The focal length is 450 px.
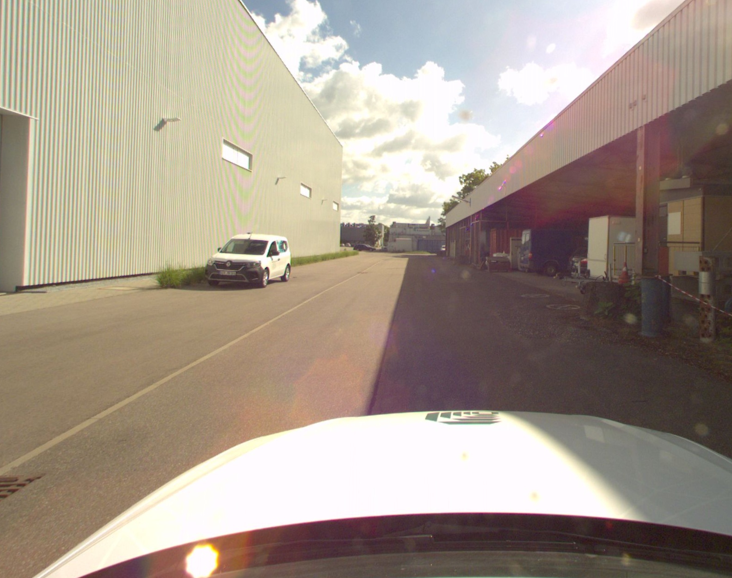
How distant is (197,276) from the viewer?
54.8ft

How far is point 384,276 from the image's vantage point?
22487 millimetres

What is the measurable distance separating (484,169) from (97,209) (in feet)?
200

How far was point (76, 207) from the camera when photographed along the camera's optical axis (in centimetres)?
1485

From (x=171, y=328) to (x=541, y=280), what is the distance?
14045 millimetres

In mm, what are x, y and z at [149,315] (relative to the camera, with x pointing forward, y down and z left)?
(10462, 472, 4286)

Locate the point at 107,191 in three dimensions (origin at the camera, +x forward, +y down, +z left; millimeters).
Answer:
(16011, -3180, 7967)

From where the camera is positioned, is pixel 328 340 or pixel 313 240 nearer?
pixel 328 340

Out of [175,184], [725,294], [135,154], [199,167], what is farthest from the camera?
[199,167]

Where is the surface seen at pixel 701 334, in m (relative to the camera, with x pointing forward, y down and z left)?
(6.14, 0.74, -5.17)

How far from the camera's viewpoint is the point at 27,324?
937 cm

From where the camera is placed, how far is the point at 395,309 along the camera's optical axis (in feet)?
35.6

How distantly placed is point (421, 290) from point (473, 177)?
54605mm

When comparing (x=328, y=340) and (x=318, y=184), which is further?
(x=318, y=184)

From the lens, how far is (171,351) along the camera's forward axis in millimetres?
7403

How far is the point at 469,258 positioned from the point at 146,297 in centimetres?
2509

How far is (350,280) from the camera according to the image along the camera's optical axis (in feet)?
67.4

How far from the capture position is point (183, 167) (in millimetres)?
20569

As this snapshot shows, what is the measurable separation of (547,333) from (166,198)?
16776 millimetres

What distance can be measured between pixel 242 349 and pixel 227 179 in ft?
63.8

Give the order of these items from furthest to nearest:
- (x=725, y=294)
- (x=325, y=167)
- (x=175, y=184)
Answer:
(x=325, y=167), (x=175, y=184), (x=725, y=294)

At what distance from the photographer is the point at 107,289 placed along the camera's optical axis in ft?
48.3

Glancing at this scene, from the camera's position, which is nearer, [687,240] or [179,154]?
[687,240]
